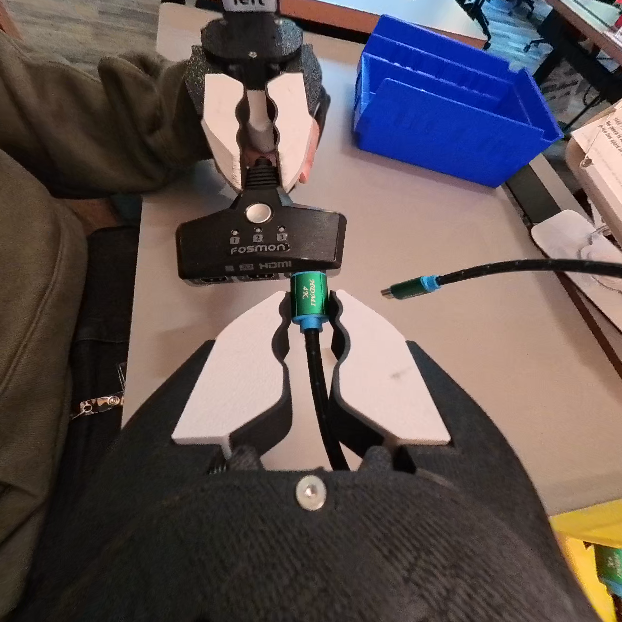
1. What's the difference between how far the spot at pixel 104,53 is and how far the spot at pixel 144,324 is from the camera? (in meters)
1.273
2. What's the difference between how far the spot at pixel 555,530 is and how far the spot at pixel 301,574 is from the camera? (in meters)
0.173
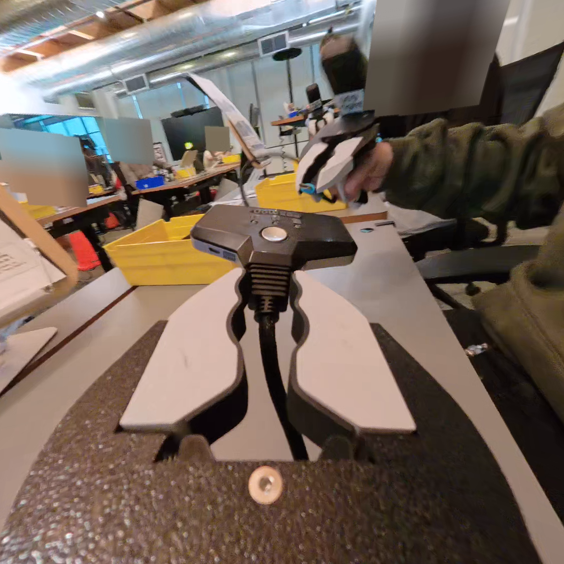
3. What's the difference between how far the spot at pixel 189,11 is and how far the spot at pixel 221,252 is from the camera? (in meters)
4.477
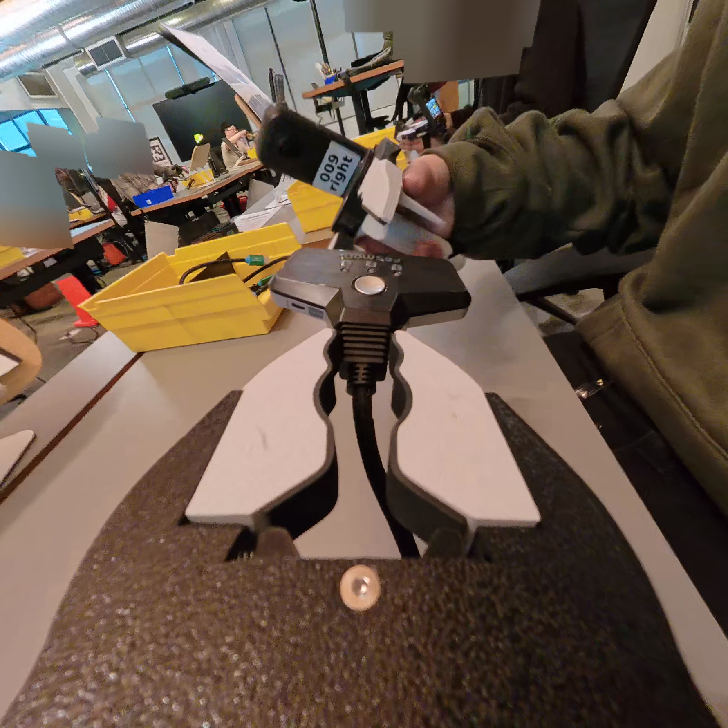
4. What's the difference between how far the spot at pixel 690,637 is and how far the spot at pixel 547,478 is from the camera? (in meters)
0.085
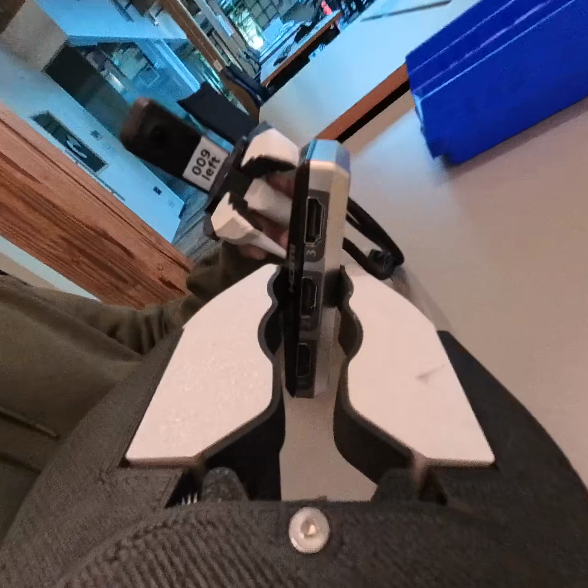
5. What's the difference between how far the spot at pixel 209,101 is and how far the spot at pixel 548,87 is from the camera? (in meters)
1.001
